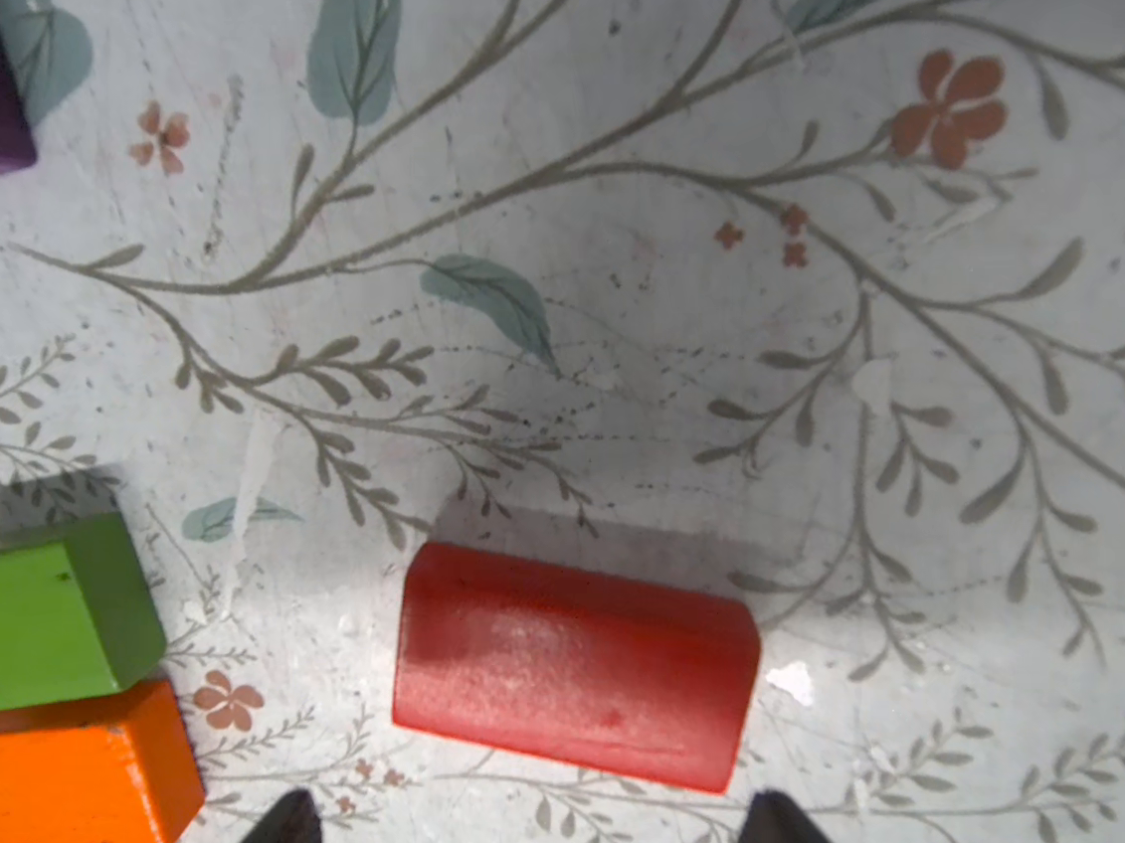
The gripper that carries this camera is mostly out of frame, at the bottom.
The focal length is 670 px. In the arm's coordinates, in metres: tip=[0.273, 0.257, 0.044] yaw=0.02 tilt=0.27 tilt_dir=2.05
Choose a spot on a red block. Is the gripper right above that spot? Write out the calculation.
Red block: pixel (573, 666)
Where the gripper would land: (559, 737)
Gap right in the image ≈ 0.002 m
Gap up in the image ≈ 0.013 m
Image right, in the arm's axes = (cos(yaw), sin(yaw)) = (cos(0.02), sin(0.02)) = (1.000, 0.020)
Image up, in the arm's axes = (-sin(yaw), cos(yaw)) = (-0.020, 1.000)
Move = gap right × image right + gap up × image up = 0.002 × (1.000, 0.020) + 0.013 × (-0.020, 1.000) = (0.002, 0.013) m
New position = tip + move = (0.273, 0.257) + (0.002, 0.013) = (0.275, 0.270) m
Distance to move = √(0.002² + 0.013²) = 0.013 m
Lined up (within 0.02 m)? 0.013 < 0.02, so yes
